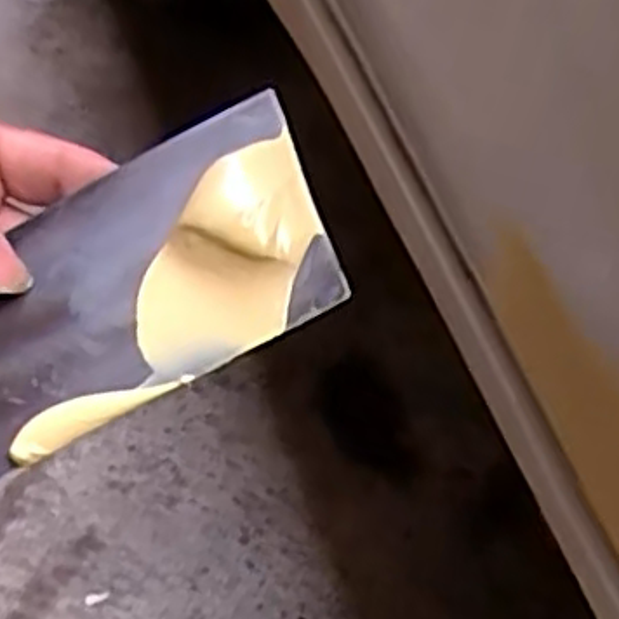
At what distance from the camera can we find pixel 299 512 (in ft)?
2.434

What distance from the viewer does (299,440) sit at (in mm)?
787

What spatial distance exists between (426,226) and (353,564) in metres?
0.298

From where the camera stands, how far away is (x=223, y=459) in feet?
2.496

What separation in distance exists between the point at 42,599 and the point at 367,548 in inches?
8.99

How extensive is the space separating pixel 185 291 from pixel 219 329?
0.054ft

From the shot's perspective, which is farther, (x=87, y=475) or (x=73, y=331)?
(x=87, y=475)

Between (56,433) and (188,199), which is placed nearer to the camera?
(56,433)

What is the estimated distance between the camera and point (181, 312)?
0.901ft

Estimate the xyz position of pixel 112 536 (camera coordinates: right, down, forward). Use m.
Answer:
(-0.138, 0.159, 0.707)

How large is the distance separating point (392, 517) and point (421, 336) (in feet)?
0.564

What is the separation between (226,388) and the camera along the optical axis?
817 mm

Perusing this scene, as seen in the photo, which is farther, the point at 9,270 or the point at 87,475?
the point at 87,475

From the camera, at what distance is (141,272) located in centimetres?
28.3

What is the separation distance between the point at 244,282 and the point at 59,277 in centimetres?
5.5

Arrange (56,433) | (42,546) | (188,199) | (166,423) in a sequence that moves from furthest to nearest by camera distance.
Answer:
(166,423), (42,546), (188,199), (56,433)

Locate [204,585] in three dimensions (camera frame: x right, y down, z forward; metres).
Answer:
(-0.071, 0.187, 0.688)

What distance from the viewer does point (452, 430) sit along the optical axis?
2.597 feet

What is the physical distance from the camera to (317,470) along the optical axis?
77.2 centimetres

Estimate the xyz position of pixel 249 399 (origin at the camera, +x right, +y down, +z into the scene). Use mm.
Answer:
(-48, 71, 814)

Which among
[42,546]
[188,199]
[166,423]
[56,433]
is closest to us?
[56,433]

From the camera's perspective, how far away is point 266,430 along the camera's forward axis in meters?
0.790

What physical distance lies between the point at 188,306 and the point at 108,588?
0.459 m
